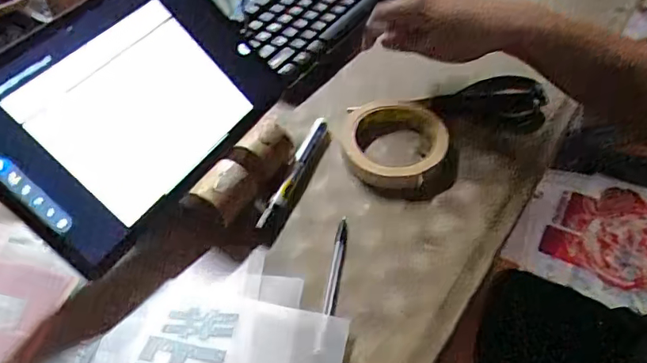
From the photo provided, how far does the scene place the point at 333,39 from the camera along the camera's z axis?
0.588m

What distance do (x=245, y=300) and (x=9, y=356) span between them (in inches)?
6.52

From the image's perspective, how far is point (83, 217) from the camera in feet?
1.257

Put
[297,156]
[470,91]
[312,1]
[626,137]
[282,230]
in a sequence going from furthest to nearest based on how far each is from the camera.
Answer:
1. [626,137]
2. [312,1]
3. [470,91]
4. [297,156]
5. [282,230]

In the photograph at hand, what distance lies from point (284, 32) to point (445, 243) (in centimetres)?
30.3

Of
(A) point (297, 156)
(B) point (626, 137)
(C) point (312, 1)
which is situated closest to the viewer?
(A) point (297, 156)

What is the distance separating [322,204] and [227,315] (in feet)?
0.423

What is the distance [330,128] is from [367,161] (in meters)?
0.063

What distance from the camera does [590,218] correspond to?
4.397 ft

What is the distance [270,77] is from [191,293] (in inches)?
9.43

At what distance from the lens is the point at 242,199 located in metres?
0.445

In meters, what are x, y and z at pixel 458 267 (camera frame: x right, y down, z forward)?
(0.109, 0.070, 0.429)

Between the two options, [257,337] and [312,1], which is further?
[312,1]

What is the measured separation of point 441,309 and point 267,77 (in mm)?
279

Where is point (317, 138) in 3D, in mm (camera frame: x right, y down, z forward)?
(-6, -42, 507)

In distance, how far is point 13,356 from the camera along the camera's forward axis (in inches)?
14.43

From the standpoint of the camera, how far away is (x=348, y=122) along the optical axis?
527 mm

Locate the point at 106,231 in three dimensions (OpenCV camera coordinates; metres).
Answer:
(-0.160, 0.037, 0.389)

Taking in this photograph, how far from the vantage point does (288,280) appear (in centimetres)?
42.3

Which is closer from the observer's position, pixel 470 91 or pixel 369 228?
pixel 369 228

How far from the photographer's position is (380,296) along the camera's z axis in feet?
1.342

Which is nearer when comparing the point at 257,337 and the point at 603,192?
the point at 257,337

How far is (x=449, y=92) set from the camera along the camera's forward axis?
0.556 m
